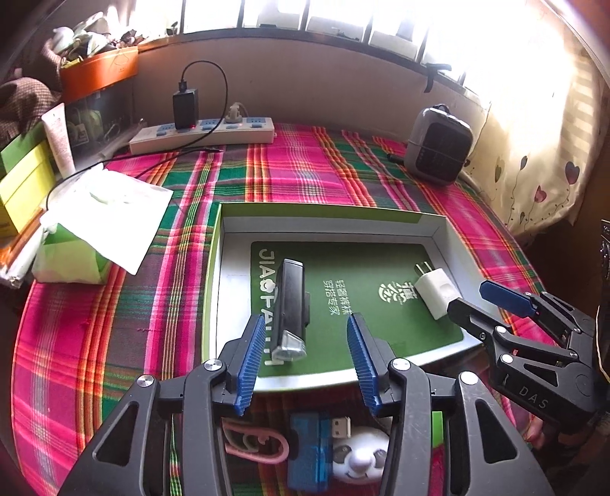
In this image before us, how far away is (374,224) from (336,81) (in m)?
0.40

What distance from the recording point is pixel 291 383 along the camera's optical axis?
0.14m

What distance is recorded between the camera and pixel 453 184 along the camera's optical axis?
41.4 centimetres

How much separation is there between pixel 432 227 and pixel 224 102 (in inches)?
19.40

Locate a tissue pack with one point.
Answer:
(102,221)

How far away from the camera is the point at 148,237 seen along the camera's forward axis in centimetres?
18.5

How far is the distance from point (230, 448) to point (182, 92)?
445 millimetres

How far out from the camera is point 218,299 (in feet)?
0.55

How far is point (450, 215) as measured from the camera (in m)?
0.32

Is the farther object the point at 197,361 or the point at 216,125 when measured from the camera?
the point at 216,125

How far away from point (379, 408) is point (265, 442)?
8.3 cm

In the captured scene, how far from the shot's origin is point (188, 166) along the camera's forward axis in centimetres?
28.5

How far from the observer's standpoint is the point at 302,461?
0.311ft

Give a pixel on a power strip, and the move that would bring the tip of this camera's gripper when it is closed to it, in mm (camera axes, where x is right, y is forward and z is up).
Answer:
(201,133), offset (-165, 183, 237)

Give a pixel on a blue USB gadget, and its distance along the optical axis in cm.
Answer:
[309, 446], 9.9 cm

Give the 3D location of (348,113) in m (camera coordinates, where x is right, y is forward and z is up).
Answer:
(0.103, 0.465, 0.341)

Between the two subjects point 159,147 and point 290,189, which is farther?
point 159,147

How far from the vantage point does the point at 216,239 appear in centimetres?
17.2

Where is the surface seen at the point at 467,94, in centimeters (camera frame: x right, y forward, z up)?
(44.2, 39.9, 44.5)

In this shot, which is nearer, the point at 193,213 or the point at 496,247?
the point at 193,213

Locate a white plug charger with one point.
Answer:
(435, 292)

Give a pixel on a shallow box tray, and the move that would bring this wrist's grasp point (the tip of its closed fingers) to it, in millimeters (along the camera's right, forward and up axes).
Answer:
(327, 212), offset (22, 81, 78)

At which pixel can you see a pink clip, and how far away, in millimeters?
(255,444), 100 millimeters
